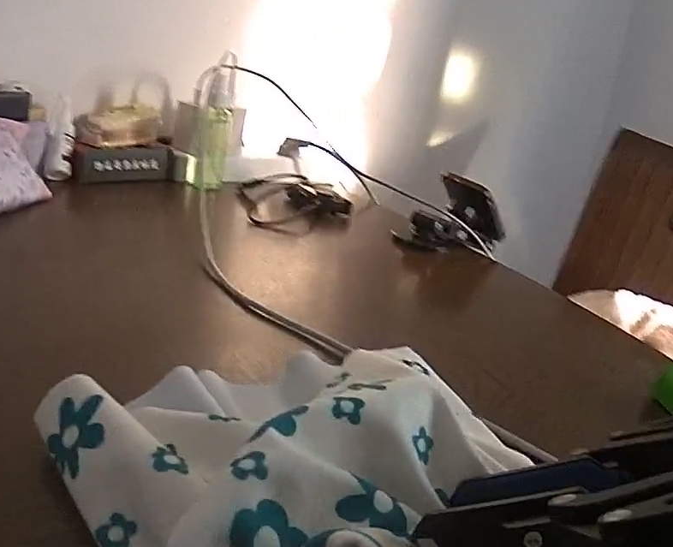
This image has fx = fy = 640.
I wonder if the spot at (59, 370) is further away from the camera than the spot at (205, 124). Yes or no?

no

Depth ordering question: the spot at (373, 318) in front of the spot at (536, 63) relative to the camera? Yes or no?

yes

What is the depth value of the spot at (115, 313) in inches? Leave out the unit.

14

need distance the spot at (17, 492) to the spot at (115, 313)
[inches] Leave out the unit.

6

